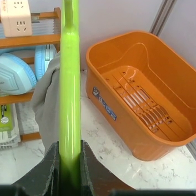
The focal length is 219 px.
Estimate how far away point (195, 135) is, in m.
0.511
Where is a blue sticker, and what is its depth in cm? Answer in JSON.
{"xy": [105, 105], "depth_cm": 64.7}
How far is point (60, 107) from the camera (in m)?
0.121
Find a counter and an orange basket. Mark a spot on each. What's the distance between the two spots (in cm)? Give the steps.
Counter: pixel (120, 158), depth ≈ 64.9 cm
Orange basket: pixel (154, 97), depth ≈ 75.9 cm
Offset across the image ≈ 24.1 cm
Depth offset = 75.9 − 64.9 = 11.0 cm
Straight-line distance = √(offset across the image² + depth offset²) = √(24.1² + 11.0²) = 26.5 cm
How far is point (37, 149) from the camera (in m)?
0.642
